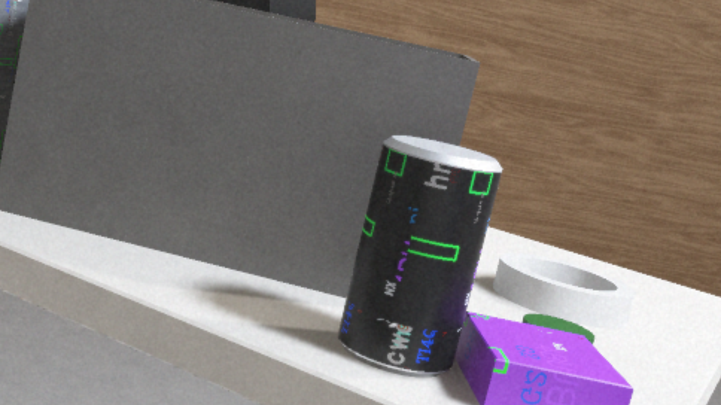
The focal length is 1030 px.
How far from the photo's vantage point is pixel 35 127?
68.4 centimetres

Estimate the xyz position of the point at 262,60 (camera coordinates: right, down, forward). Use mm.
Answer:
(-63, -93, 668)

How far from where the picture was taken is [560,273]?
2.818ft

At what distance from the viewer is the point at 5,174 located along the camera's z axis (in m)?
0.69

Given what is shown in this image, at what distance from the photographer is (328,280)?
0.69 metres

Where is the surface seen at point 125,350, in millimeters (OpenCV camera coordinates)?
(-575, 365, 2506)

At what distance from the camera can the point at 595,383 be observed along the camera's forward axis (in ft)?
1.79

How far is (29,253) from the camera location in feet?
2.02

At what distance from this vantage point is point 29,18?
0.67 metres

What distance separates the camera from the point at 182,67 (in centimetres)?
67.2

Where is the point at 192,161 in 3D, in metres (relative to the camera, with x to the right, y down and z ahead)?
(-0.112, -0.027, 0.682)

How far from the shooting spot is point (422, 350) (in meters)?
0.56
